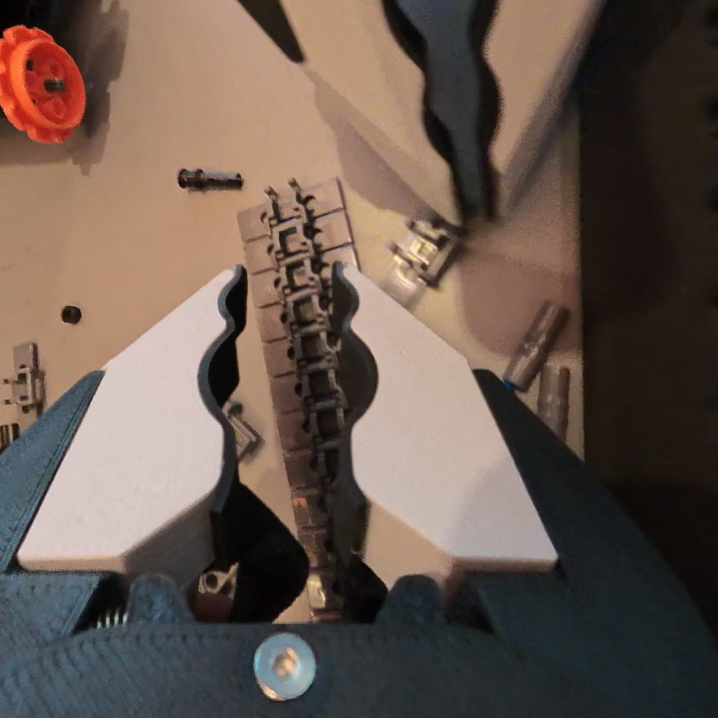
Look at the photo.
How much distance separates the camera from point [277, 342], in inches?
7 inches

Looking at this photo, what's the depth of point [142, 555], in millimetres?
62 millimetres

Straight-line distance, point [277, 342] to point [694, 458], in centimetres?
11 centimetres

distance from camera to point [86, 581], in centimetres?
6 centimetres

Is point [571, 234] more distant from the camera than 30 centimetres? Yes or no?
no

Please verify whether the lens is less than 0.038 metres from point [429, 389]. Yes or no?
no

